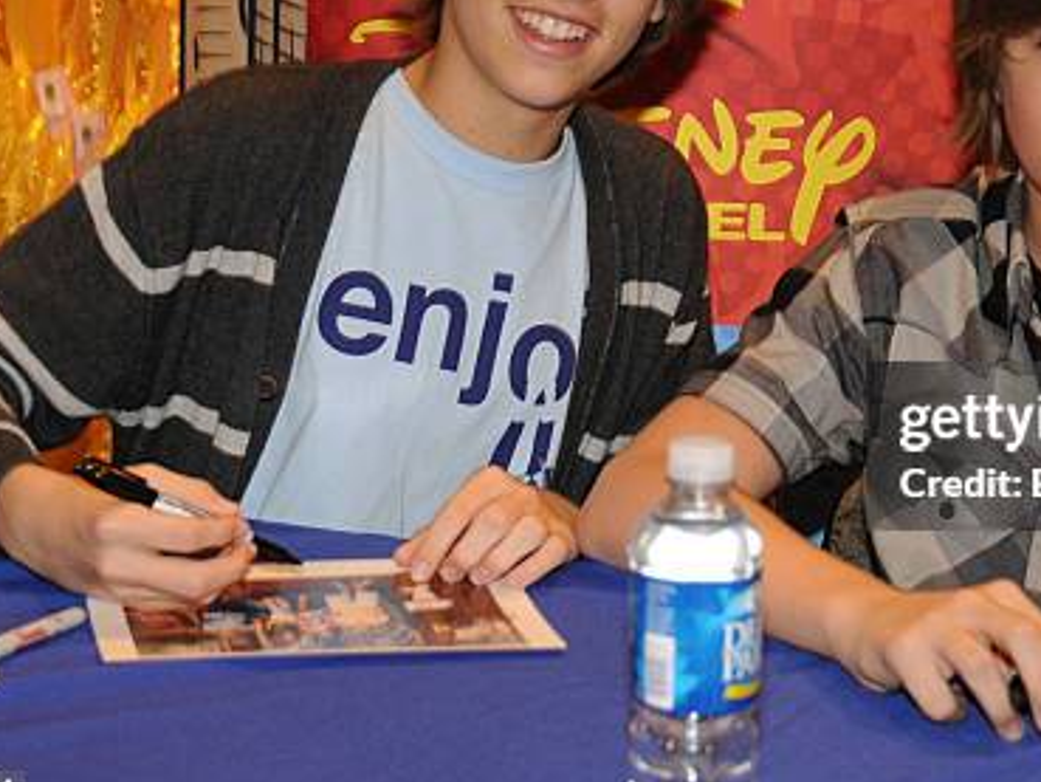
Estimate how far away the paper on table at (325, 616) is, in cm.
127.5
